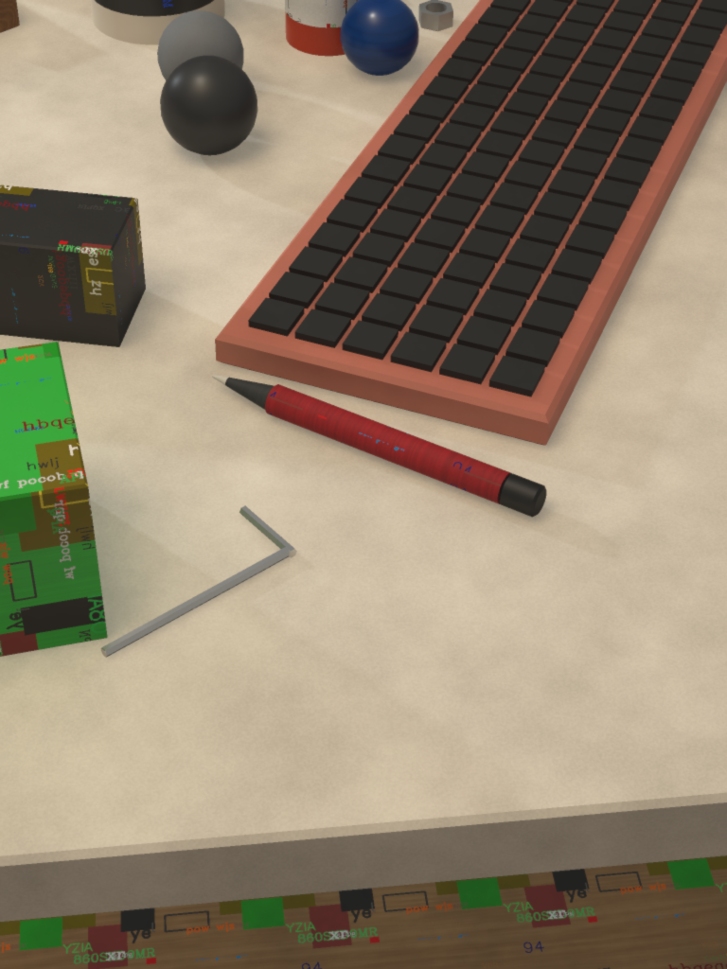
Please report the distance between the lens and the keyboard at (493, 214). Use cm. A rough figure will do.
70 cm.
The keyboard at (493, 214) to the ball at (208, 105), how far (cm)? A rough figure will do.
13 cm.
How much distance separates the camera from the ball at (208, 105) (cm)? A rough figure will do.
73 cm.
Identify whichever of the nut at (435, 15) and the hex key at (213, 590) lies farther from the camera.
The nut.
Which one is more distant from the lens: the surface at (376, 197) or the surface at (333, 43)?
The surface at (333, 43).
